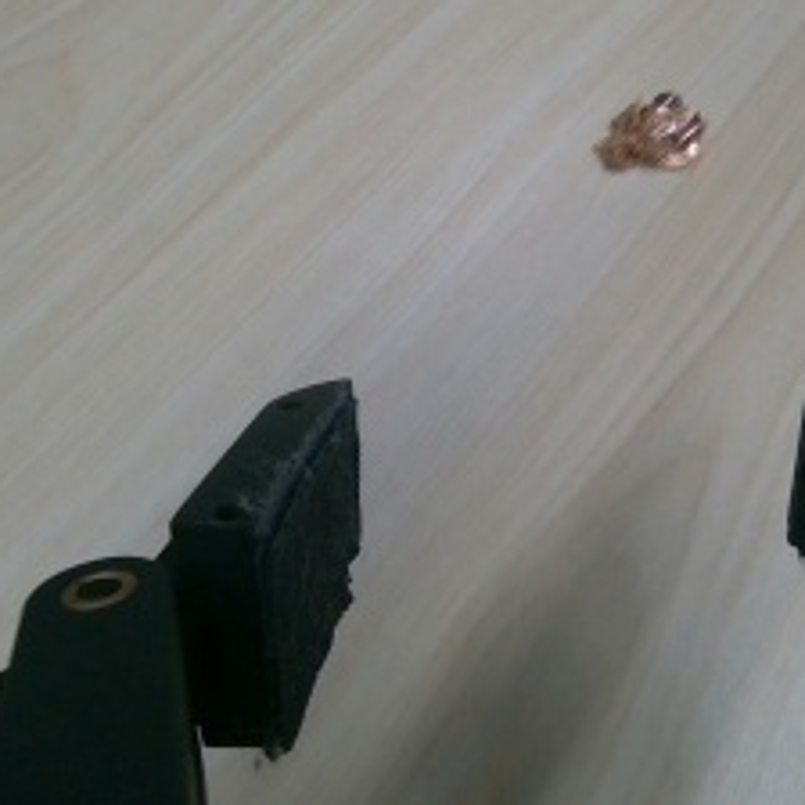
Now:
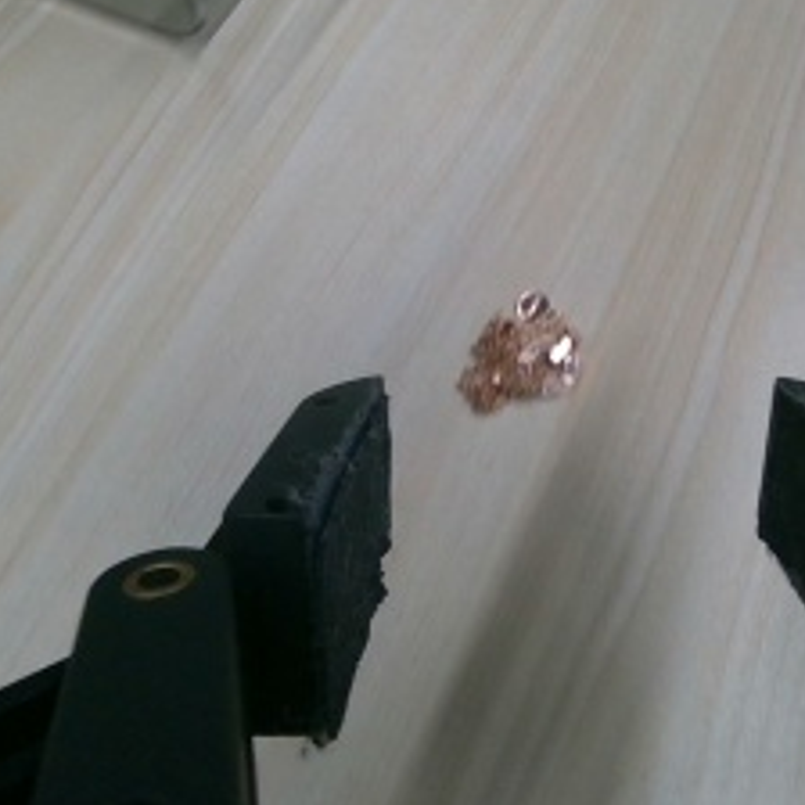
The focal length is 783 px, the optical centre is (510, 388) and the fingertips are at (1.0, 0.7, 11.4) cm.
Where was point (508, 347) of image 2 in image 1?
[642, 124]
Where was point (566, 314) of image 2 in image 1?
[695, 111]
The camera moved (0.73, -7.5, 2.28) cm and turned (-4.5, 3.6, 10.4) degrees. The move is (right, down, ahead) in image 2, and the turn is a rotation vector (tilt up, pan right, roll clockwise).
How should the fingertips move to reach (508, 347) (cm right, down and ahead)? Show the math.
Same point in image 1: (642, 124)
Lens distortion: small
With the camera's turn undone = (642, 124) rotated by (4.5, -3.6, -10.4) degrees = (539, 40)
Shift in y = 40 − 347 = -307 px
Pixels from centre = 40 − 388 = -348 px
Depth = (focal length × move down − pixels from centre × move ahead) / shift = (783 × (-7.5) − (-348) × 2.28) / (-307) = (-5872.5 − (-793.44)) / (-307) = -5079.06 / (-307) = 16.5 cm
Right of the camera = (x − centre x) × depth / focal length = (508 − 510) × 16.5 / 783 = 0.0 cm
Down from the camera = (y − centre y) × depth / focal length = (347 − 388) × 16.5 / 783 = -0.9 cm
Offset = (right, down, depth) − fingertips = (0.0, -0.9, 16.5) − (1.0, 0.7, 11.4) = (-1.0, -1.6, 5.1) cm
Between the fingers? no
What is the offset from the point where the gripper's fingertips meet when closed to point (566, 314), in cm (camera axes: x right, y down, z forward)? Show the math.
Same point in image 1: (695, 111)
Lens distortion: small
With the camera's turn undone = (695, 111) rotated by (4.5, -3.6, -10.4) degrees = (590, 18)
Shift in y = 18 − 314 = -296 px
Pixels from centre = 18 − 388 = -370 px
Depth = (focal length × move down − pixels from centre × move ahead) / shift = (783 × (-7.5) − (-370) × 2.28) / (-296) = (-5872.5 − (-843.6)) / (-296) = -5028.9 / (-296) = 17.0 cm
Right of the camera = (x − centre x) × depth / focal length = (566 − 510) × 17.0 / 783 = 1.2 cm
Down from the camera = (y − centre y) × depth / focal length = (314 − 388) × 17.0 / 783 = -1.6 cm
Offset = (right, down, depth) − fingertips = (1.2, -1.6, 17.0) − (1.0, 0.7, 11.4) = (0.2, -2.3, 5.6) cm
Between the fingers? no
